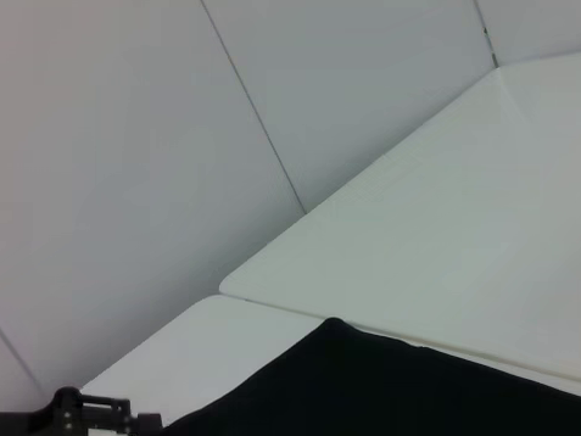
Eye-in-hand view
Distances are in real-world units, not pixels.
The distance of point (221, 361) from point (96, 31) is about 0.394 m.
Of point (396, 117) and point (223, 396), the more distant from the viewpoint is point (396, 117).
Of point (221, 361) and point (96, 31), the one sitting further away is point (96, 31).
